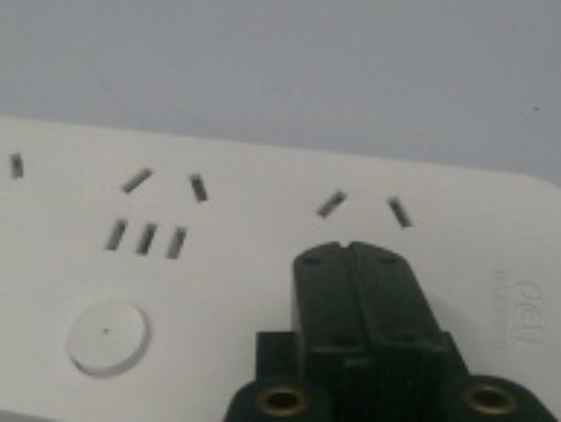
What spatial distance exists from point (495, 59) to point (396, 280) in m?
0.139

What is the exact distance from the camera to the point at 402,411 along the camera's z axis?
0.240 ft

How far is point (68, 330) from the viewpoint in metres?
0.114

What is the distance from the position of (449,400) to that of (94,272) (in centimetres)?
7.6

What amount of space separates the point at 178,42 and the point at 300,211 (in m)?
0.110

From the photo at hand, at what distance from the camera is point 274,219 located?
0.127 meters

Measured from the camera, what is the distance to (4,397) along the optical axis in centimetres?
10.7

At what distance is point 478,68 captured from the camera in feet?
0.657

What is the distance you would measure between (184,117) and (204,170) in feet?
0.201

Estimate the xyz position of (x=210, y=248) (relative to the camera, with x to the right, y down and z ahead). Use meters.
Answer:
(-0.014, 0.008, 0.123)

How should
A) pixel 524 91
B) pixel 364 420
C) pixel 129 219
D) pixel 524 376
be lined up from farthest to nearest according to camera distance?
pixel 524 91
pixel 129 219
pixel 524 376
pixel 364 420

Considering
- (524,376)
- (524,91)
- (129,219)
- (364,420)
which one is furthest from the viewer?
(524,91)

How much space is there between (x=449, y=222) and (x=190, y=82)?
0.354 feet

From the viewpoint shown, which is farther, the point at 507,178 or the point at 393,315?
the point at 507,178

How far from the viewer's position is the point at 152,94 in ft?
0.657

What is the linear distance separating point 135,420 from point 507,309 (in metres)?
0.067

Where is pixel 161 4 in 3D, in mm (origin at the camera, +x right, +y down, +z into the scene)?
(-42, -73, 229)

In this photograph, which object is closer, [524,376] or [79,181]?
[524,376]

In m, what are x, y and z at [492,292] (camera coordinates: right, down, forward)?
(0.038, 0.015, 0.114)

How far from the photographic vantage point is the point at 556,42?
0.206 metres

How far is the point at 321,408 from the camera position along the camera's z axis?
6.8cm

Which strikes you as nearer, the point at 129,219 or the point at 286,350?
the point at 286,350

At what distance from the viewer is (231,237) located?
125 mm
